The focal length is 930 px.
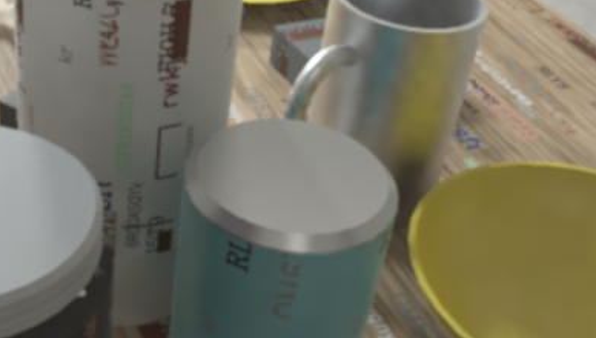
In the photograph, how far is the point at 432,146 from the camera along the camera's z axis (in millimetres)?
459

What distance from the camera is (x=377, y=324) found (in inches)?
16.68

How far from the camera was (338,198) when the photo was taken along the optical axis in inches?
12.26

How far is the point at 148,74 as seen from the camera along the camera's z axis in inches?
12.85

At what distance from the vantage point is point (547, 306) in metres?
0.446

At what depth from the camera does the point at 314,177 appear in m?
0.319

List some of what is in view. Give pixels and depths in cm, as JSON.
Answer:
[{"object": "mug", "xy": [395, 69], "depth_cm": 42.6}, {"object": "can", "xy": [274, 281], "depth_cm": 30.0}]

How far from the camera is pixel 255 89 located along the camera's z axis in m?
0.574
